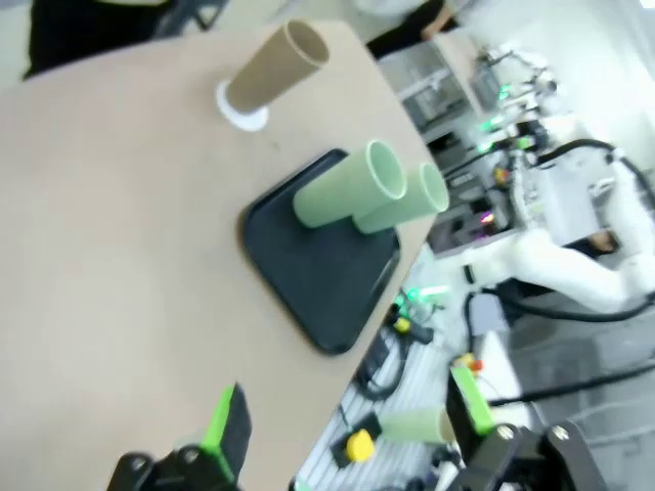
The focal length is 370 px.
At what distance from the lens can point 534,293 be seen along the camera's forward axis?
8.675 feet

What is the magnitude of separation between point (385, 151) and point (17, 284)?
19.23 inches

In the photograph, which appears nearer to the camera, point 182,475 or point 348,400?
point 182,475

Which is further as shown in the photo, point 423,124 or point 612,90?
point 612,90

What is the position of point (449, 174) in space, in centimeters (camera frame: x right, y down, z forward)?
(87.5, -54.7, 250.7)

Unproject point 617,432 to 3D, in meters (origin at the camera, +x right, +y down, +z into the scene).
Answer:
(2.174, 1.345, 1.917)

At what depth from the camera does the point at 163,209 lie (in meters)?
0.414

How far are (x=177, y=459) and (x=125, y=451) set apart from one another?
0.301 m

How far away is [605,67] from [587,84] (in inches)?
13.97

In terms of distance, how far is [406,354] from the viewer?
3.053 feet

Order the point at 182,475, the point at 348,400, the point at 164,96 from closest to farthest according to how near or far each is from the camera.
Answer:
the point at 182,475
the point at 164,96
the point at 348,400

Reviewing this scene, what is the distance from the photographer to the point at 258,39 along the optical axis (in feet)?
2.070

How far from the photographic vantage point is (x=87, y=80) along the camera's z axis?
36.8cm

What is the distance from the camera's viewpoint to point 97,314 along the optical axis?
325 mm

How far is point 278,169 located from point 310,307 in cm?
22.0

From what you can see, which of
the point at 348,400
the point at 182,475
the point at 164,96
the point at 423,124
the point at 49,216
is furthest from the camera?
the point at 423,124

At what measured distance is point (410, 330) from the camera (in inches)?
36.14

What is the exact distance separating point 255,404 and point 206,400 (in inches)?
2.69

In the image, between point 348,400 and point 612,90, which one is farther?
point 612,90

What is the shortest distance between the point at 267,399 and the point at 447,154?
2429 millimetres

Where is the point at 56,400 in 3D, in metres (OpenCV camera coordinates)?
(-0.254, 0.140, 0.266)

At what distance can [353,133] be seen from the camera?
774 mm

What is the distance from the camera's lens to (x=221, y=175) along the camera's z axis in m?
0.491
